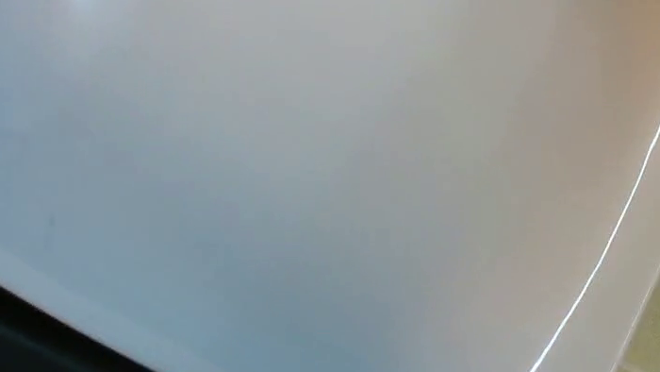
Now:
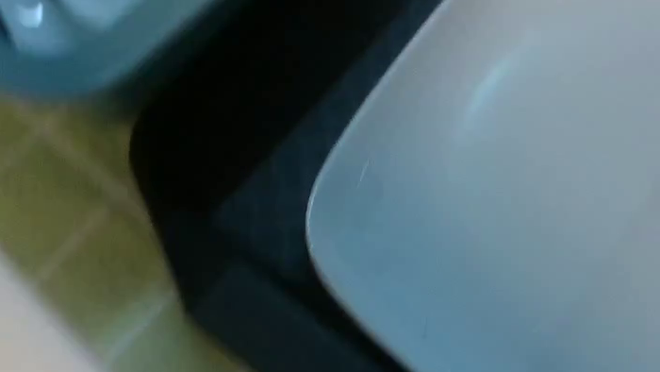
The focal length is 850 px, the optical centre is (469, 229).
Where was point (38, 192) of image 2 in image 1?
out of view
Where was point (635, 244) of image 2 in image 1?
[352, 93]
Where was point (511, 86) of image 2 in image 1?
out of view
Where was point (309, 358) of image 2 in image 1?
out of view
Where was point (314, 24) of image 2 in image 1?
out of view
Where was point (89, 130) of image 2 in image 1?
out of view
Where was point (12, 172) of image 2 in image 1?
out of view
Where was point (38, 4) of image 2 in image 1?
out of view
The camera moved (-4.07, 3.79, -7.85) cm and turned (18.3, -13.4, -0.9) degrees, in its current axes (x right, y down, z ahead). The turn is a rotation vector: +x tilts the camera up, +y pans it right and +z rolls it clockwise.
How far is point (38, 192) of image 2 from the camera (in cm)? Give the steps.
Same point in image 1: out of view, so can't triangulate
Depth by eye ≈ 31.4 cm
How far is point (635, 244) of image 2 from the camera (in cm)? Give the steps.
Same point in image 1: (352, 93)
Lens distortion: small
With the camera's turn undone = (352, 93) rotated by (-18.3, 13.4, 0.9) degrees = (553, 368)
Disparity in y = 368 - 244 = 124 px
Pixels from centre = 368 - 229 = 139 px
Depth = (focal length * move down - pixels from centre * move ahead) / disparity = (850 * 3.79 - 139 * (-7.85)) / 124 = (3221.5 - (-1091.15)) / 124 = 4312.65 / 124 = 34.8 cm
